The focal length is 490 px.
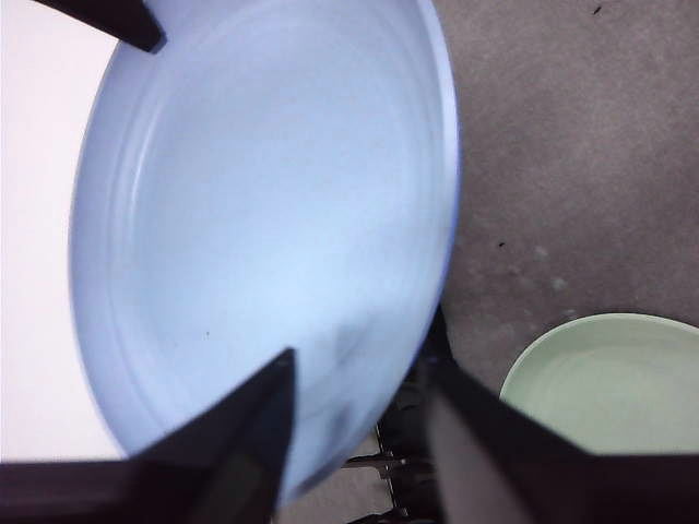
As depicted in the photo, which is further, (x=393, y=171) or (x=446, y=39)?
(x=446, y=39)

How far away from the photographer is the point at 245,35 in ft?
0.553

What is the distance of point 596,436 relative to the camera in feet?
1.071

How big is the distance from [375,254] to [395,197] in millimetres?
17

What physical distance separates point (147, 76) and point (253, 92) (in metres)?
0.047

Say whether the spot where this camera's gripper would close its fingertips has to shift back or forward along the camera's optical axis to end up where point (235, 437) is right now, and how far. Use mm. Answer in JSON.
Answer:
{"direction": "back", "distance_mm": 47}

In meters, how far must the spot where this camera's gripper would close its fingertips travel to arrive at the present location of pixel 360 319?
0.013

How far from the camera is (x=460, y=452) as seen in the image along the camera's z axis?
9.5 cm

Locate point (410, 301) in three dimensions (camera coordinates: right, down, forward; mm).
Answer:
(14, 10, 128)

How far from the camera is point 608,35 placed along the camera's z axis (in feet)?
0.999

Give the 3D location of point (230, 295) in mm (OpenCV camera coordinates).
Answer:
(-45, 11, 174)

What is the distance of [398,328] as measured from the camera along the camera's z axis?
129 millimetres

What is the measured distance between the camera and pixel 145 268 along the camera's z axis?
0.199m

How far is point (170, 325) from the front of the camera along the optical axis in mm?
188

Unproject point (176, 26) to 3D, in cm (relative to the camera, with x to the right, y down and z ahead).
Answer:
(-6.3, -8.2, 17.4)

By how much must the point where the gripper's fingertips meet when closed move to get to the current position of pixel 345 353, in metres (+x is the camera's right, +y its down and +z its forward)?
(-0.003, -0.001, 0.008)

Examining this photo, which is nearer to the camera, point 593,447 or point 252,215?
point 252,215

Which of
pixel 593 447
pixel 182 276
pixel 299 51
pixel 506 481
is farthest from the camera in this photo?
pixel 593 447

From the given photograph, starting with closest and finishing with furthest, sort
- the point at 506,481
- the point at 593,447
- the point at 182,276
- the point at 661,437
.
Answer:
the point at 506,481
the point at 182,276
the point at 661,437
the point at 593,447

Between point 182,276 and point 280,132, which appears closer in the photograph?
point 280,132

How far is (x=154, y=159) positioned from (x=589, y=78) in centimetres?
26.8

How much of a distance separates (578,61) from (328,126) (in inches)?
9.48

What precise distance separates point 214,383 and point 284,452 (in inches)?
2.53

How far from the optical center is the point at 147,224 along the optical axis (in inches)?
7.85

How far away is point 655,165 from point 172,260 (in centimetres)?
26.9

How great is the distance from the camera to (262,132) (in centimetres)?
17.0

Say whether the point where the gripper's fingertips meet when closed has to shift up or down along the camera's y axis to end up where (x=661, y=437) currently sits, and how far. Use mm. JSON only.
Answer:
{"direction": "down", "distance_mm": 77}
